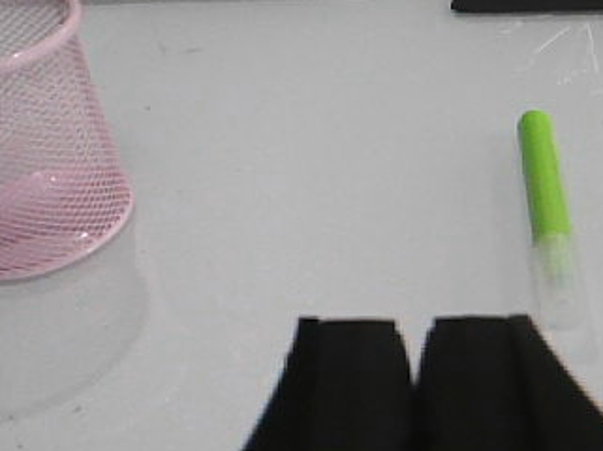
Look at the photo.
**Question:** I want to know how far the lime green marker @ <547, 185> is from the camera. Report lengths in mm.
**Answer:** 384

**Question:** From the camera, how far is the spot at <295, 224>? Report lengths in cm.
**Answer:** 41.3

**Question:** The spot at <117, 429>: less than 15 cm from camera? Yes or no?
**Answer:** no

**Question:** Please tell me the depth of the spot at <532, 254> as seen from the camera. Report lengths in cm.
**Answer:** 37.0

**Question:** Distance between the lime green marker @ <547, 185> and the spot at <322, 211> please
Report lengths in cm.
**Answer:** 10.1

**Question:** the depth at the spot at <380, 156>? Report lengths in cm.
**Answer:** 44.5

